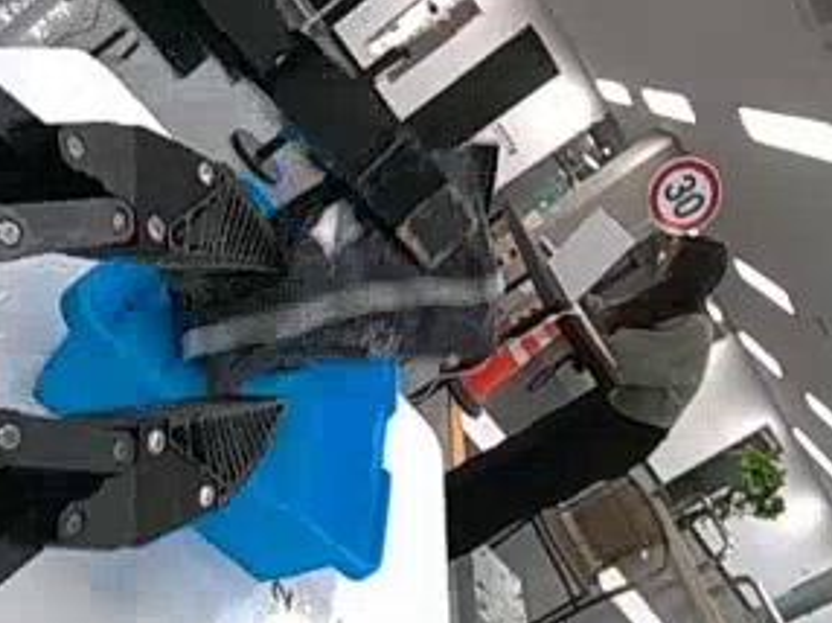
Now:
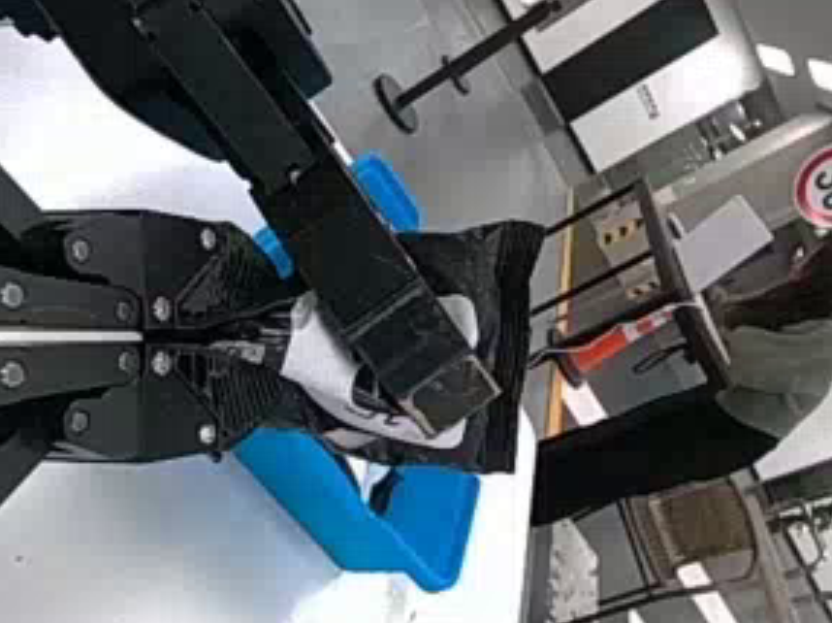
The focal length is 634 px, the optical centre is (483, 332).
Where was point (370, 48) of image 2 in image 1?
[221, 106]
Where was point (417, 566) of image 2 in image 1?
[340, 553]
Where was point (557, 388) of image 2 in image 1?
[456, 421]
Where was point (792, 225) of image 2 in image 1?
[651, 238]
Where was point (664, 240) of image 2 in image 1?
[538, 260]
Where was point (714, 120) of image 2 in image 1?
[569, 152]
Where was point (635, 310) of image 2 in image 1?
[519, 326]
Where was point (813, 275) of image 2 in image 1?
[676, 275]
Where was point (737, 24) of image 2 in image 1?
[576, 63]
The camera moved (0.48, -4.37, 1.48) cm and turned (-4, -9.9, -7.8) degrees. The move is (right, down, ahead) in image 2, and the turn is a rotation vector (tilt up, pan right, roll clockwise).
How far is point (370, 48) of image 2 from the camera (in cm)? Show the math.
Match in image 1: (221, 106)
Lens distortion: small
With the camera's turn undone = (221, 106) rotated by (4, 9.9, 7.8) degrees = (371, 42)
Parallax in y = 42 − 48 = -6 px, too small to triangulate
Estimated depth ≈ 303.5 cm
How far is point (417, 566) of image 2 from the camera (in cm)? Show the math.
Match in image 1: (340, 553)
Lens distortion: small
With the camera's turn undone = (340, 553) rotated by (4, 9.9, 7.8) degrees = (429, 486)
Parallax in y = 486 − 566 = -80 px
Pixels from centre = 486 − 332 = 154 px
Depth = (focal length × move down − pixels from centre × move ahead) / parallax = (634 × (-4.37) − 154 × 1.48) / (-80) = (-2770.58 − 227.92) / (-80) = -2998.5 / (-80) = 37.5 cm
